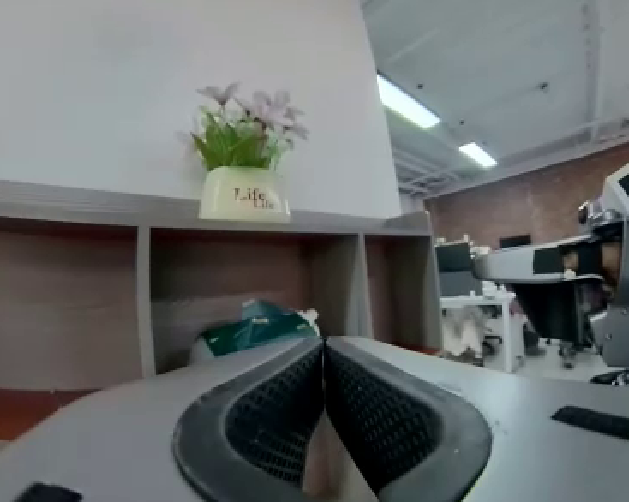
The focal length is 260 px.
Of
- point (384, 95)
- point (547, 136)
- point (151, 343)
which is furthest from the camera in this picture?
point (547, 136)

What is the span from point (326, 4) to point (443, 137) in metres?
2.837

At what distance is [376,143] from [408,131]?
252.3 cm

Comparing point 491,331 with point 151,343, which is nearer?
point 151,343

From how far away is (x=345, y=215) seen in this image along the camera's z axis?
574 mm

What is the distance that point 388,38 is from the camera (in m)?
1.539

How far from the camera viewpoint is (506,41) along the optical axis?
4.720 feet

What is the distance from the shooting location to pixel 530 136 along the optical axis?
2.781 metres

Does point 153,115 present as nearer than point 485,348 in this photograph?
Yes

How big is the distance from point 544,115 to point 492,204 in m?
1.710

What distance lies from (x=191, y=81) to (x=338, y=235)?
14.89 inches

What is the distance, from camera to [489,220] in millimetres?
3801

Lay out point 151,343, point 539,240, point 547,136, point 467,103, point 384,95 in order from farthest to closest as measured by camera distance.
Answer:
point 539,240 → point 547,136 → point 467,103 → point 384,95 → point 151,343

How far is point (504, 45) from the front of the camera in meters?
1.477

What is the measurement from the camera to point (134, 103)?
31.4 centimetres

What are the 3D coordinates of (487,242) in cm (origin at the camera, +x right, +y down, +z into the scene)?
(283.7, -6.7, 380.0)

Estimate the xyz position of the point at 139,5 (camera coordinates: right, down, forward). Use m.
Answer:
(-0.340, -0.449, 0.299)

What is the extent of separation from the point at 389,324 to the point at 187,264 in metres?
0.499

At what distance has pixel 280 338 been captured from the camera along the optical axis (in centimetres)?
33.6

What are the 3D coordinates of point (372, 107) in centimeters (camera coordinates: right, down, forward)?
(18.4, -44.4, 71.3)

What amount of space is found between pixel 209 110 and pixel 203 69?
0.638ft

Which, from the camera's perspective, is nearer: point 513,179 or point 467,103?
point 467,103

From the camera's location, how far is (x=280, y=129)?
11.46 inches
